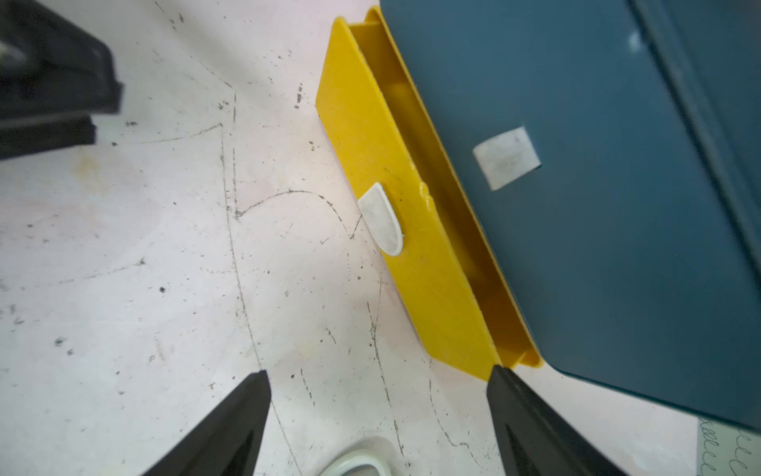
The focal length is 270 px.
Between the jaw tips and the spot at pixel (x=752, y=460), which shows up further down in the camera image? the spot at pixel (x=752, y=460)
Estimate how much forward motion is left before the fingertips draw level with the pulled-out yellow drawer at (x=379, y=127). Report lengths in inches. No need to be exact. 3 inches
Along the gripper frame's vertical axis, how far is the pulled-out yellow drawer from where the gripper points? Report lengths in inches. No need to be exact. up by 3 inches
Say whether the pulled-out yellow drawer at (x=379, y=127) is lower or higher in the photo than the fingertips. higher
